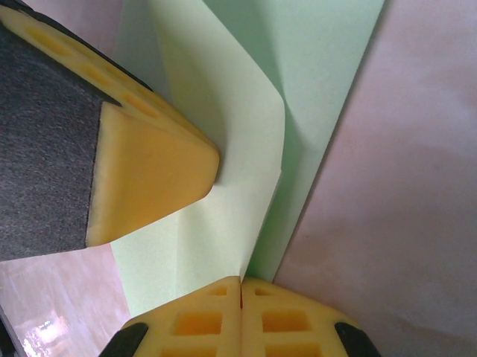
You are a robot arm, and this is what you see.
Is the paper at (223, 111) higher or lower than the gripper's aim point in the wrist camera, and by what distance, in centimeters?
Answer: Up 5.3 cm.
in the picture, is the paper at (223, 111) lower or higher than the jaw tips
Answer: Higher.
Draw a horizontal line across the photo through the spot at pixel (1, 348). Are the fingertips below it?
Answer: No.
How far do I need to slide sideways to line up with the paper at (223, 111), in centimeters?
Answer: Left 0.5 cm.
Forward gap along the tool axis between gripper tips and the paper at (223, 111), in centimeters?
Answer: ~2.1 cm.
